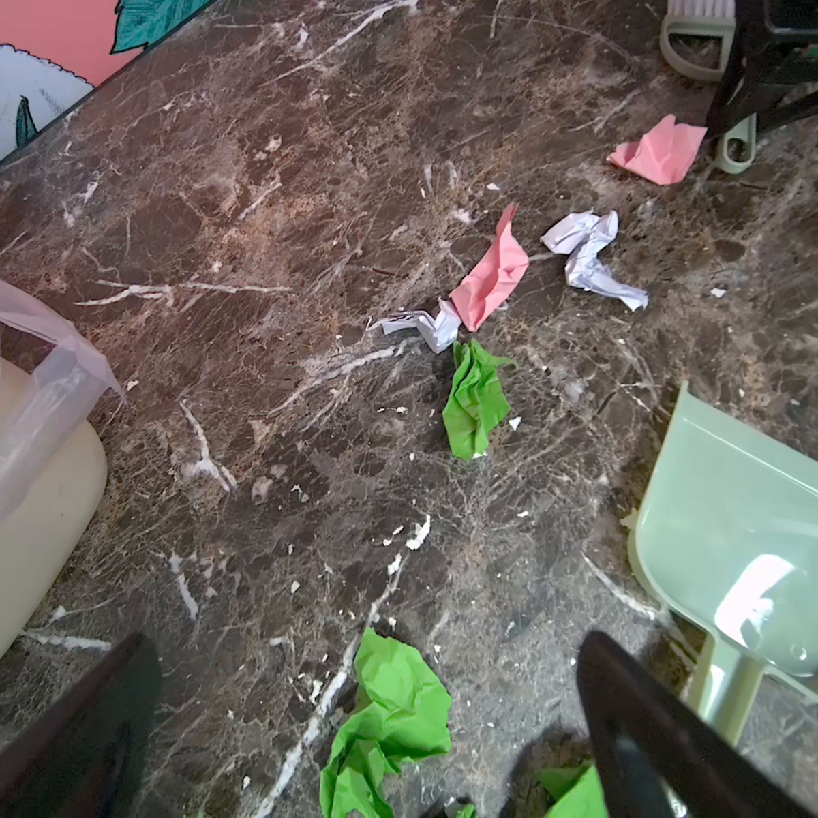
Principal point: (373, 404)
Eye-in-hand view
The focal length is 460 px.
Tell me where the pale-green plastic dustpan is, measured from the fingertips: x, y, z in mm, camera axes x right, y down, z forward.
(221, 27, 149)
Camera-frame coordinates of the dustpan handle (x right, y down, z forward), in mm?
(173, 124, 217)
